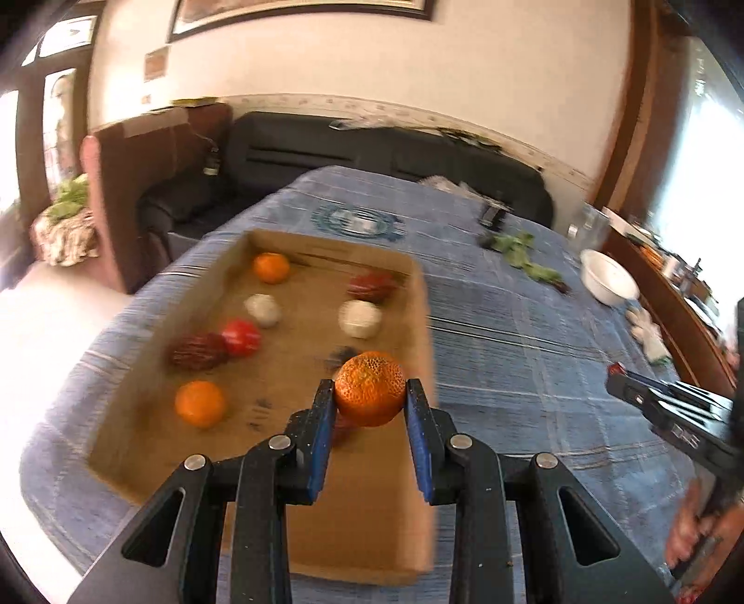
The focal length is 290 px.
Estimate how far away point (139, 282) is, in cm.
119.4
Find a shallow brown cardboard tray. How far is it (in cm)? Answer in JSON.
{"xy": [368, 529], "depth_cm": 13.7}
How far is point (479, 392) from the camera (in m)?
0.238
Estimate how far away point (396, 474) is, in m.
0.169
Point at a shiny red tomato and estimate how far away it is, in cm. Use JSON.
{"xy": [241, 336], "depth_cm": 20.2}
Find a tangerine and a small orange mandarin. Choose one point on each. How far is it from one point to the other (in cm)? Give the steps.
Tangerine: at (370, 382), depth ≈ 10.8 cm
Small orange mandarin: at (269, 267), depth ≈ 27.9 cm
Difference across the image ≈ 12.7 cm
Depth difference = 27.9 − 10.8 = 17.1 cm
Distance = √(difference across the image² + depth difference²) = √(12.7² + 17.1²) = 21.3 cm
